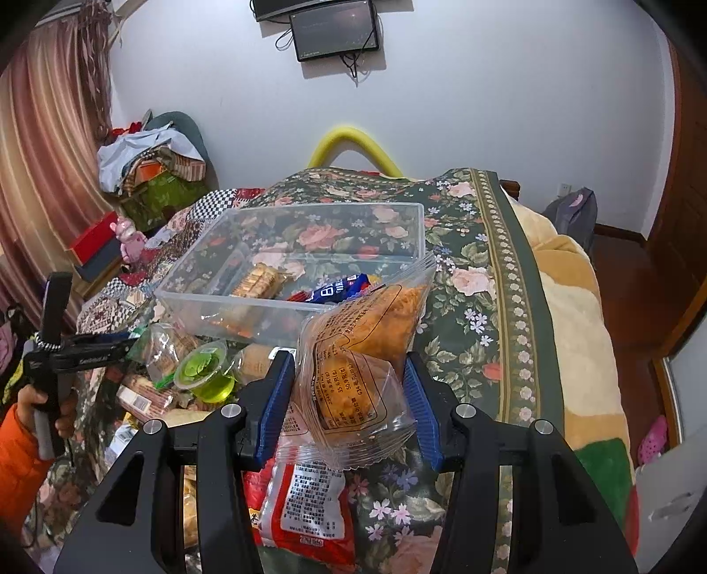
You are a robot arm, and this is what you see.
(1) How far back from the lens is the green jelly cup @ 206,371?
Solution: 0.196 m
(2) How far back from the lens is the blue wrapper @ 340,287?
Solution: 0.217 m
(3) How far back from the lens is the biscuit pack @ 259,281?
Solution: 0.294 m
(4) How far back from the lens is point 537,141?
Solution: 0.995 m
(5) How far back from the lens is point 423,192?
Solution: 0.501 m
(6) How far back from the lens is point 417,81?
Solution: 0.976 m
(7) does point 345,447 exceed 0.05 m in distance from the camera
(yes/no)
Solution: Yes
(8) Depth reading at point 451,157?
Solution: 1.218 m
